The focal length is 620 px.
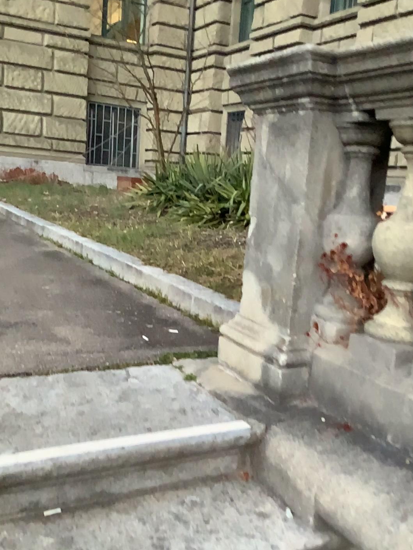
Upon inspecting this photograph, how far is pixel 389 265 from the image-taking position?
1.70 meters

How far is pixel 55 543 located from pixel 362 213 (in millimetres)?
1267

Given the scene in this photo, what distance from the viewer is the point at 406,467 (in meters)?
1.53

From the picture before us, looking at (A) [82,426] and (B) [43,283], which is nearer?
(A) [82,426]

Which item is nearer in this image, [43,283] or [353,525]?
[353,525]

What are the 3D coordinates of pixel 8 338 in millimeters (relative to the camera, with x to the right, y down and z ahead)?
(-772, 250, 2445)

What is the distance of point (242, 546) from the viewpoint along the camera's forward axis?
1465 millimetres

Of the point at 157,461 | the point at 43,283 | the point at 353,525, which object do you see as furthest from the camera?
the point at 43,283

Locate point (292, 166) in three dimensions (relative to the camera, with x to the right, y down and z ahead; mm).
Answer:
(274, -346, 1967)

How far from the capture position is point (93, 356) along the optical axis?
230 centimetres

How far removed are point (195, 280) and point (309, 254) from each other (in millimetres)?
1550

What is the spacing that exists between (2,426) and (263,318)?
0.88 meters

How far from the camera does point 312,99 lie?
186cm

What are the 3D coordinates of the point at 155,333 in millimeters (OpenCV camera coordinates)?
(-221, 250, 2662)

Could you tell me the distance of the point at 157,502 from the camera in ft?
5.24

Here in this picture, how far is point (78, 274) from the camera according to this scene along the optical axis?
394cm

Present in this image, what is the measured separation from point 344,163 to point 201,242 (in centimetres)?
258

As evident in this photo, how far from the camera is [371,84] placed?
5.47 feet

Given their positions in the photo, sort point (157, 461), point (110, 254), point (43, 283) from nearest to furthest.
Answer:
point (157, 461) → point (43, 283) → point (110, 254)

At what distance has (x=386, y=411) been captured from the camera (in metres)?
1.64

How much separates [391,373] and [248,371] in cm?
57

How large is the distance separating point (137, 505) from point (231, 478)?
0.31 meters
